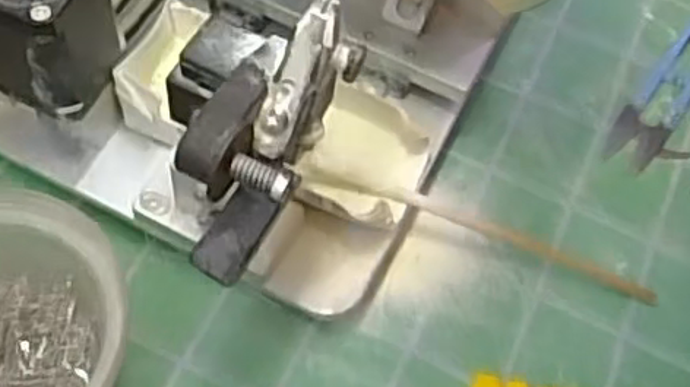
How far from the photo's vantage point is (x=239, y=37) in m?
0.260

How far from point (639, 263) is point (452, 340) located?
0.094m

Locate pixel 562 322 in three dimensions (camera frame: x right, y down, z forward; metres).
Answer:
(0.090, 0.053, 0.362)

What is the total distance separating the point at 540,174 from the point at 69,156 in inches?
8.20

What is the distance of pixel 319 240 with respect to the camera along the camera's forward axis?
1.126 feet

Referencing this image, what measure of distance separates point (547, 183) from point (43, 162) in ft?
0.726

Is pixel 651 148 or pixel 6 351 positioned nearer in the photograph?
pixel 6 351

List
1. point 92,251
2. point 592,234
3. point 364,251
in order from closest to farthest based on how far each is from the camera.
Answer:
1. point 92,251
2. point 364,251
3. point 592,234

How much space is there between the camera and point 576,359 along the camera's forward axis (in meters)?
0.360

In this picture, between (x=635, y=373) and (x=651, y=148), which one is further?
(x=651, y=148)

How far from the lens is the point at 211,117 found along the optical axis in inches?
9.17

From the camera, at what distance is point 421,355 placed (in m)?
0.346

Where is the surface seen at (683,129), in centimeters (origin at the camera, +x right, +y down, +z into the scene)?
(16.0, -3.0, 41.5)

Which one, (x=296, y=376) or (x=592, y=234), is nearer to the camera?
(x=296, y=376)

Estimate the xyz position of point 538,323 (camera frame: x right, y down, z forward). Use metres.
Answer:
(0.080, 0.054, 0.360)

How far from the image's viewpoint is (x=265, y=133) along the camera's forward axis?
24.6 centimetres

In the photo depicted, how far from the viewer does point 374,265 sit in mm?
342

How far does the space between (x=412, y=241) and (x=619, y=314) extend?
0.090m

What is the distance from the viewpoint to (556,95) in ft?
1.377

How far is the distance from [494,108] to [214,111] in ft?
0.684

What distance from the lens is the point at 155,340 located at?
0.338 m

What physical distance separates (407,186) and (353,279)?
0.046 m

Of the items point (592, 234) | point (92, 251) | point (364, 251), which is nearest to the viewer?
point (92, 251)
